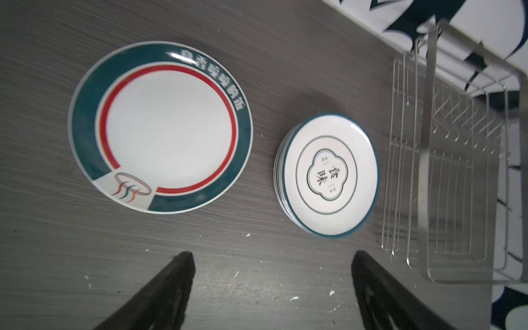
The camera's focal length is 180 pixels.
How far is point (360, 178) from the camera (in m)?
0.329
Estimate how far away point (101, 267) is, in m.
0.238
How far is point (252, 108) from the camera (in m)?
0.313
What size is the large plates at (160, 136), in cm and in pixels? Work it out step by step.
Actual size: about 19.9 cm
Endpoints: (160, 41), (160, 214)
Size in pixels = 214 - 41 = 173 px
